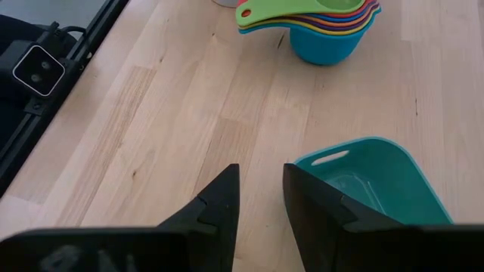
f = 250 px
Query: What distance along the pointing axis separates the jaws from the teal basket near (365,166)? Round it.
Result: roughly 0.10 meters
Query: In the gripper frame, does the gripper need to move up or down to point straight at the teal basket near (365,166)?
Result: down
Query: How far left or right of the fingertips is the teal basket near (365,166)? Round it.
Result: right: 0.10 meters
